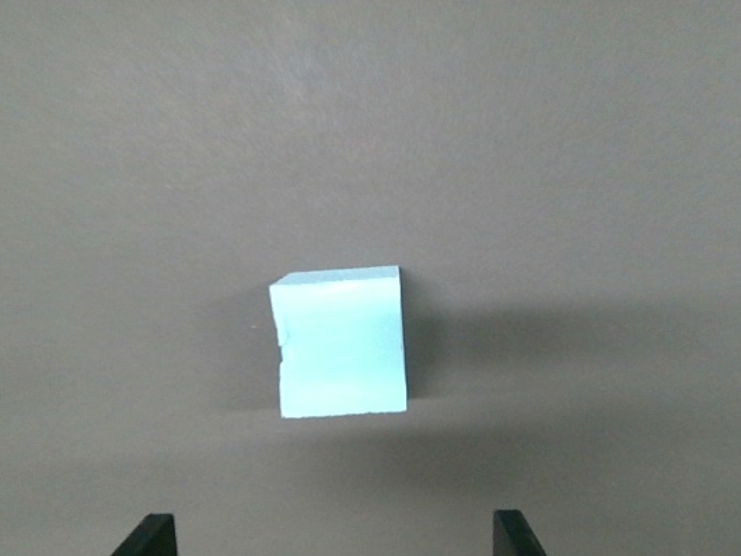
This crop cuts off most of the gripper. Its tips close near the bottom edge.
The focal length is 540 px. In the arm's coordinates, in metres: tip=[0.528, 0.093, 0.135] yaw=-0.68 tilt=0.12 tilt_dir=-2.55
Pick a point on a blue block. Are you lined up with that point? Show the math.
Blue block: pixel (343, 348)
Spot straight below the gripper: (361, 403)
Error right in the image ≈ -0.003 m
Error up in the image ≈ 0.045 m
Image right, in the arm's axes = (cos(yaw), sin(yaw)) = (cos(-0.68), sin(-0.68)) = (0.778, -0.629)
Image up, in the arm's axes = (-sin(yaw), cos(yaw)) = (0.629, 0.778)
Move = error right × image right + error up × image up = -0.003 × (0.778, -0.629) + 0.045 × (0.629, 0.778) = (0.026, 0.037) m
New position = tip + move = (0.528, 0.093) + (0.026, 0.037) = (0.554, 0.130) m
Distance to move = √(0.026² + 0.037²) = 0.045 m
Lined up (within 0.02 m)? 0.045 ≥ 0.02, so no
